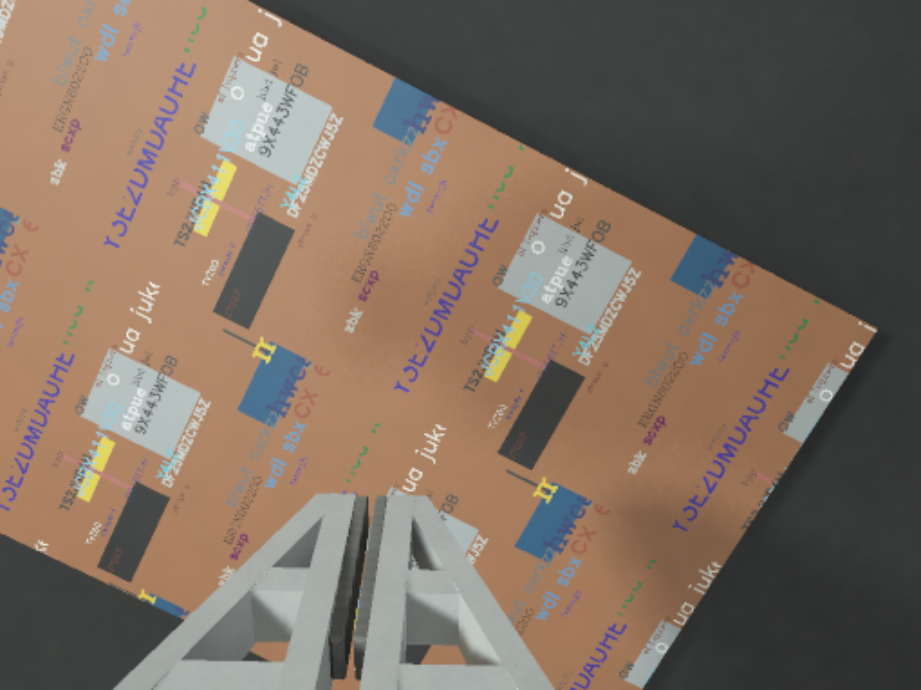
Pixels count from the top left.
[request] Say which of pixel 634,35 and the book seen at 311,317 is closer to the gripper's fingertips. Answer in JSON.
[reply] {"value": "book seen at 311,317"}
